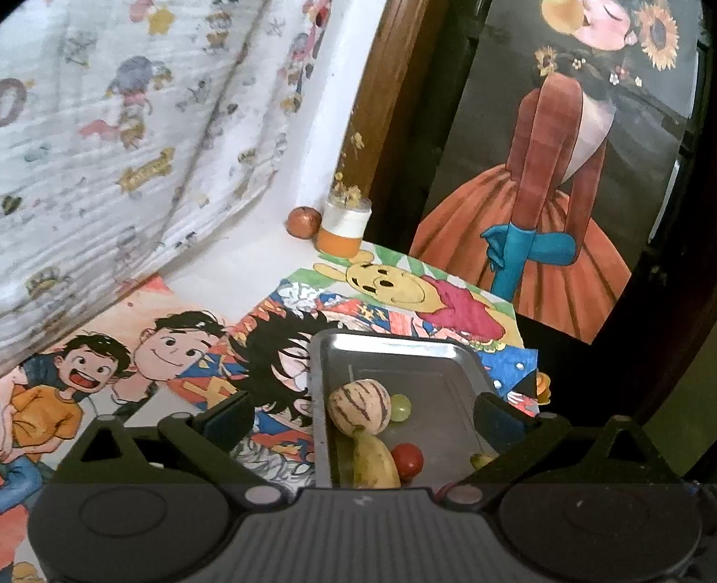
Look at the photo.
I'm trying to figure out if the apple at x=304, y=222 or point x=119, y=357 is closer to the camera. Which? point x=119, y=357
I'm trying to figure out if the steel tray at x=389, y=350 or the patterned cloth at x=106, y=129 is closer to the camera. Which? patterned cloth
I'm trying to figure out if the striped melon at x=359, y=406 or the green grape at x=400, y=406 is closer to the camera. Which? striped melon
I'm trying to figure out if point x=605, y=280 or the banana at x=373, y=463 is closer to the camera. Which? banana at x=373, y=463
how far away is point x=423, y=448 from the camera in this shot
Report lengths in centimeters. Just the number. 28.4
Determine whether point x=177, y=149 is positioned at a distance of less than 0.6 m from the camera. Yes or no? yes
